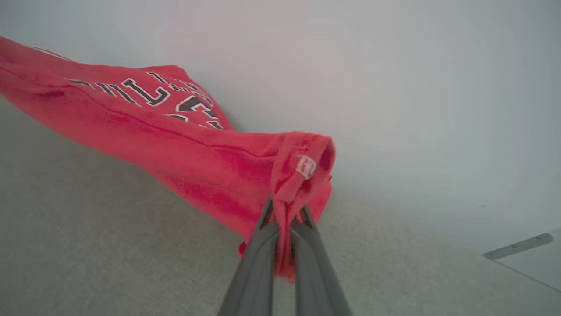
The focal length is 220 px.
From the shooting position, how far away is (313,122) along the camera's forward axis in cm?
34.1

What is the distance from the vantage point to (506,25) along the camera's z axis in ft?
0.58

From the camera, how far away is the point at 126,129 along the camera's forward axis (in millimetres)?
162

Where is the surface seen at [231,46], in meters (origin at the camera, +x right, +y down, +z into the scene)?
(-0.065, -0.153, 0.295)

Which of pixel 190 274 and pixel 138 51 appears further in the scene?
pixel 138 51

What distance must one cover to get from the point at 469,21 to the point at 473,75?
0.186ft

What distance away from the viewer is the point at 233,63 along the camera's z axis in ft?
1.03

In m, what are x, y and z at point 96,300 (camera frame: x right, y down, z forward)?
(-0.152, 0.120, 0.173)

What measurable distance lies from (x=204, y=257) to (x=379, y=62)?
0.905ft

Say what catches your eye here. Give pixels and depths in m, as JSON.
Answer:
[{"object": "pale wall", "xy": [416, 87], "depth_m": 0.245}, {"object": "garment", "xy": [183, 144], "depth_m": 0.149}]

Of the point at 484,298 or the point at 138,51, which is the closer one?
the point at 484,298

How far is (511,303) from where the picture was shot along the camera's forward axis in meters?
0.22

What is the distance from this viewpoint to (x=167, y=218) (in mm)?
225

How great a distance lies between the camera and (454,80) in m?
0.23

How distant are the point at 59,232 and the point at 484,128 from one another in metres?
0.48

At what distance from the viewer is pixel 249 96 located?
0.35 meters

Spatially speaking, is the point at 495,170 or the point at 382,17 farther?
the point at 495,170

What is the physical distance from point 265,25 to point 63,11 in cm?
39.9
